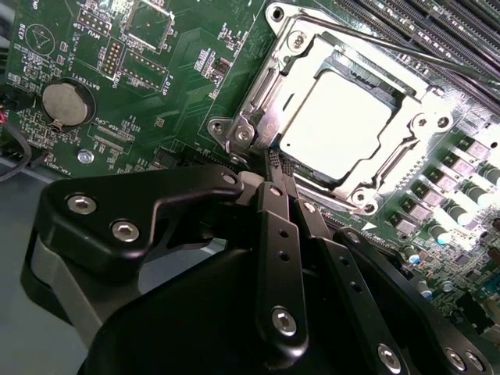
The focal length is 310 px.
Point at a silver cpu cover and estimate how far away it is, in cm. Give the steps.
Location: (302, 109)
Edge pixels: (308, 167), (370, 44)
Size in pixels = sqrt((370 - 308)^2 + (167 - 44)^2) = 138 px
Real size ≈ 6.0 cm
Depth = focal length * real size / size in pixels = 310 * 6.0 / 138 = 13.5 cm
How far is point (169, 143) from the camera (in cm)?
15.5
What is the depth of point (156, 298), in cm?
6.7
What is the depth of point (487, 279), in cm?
19.6
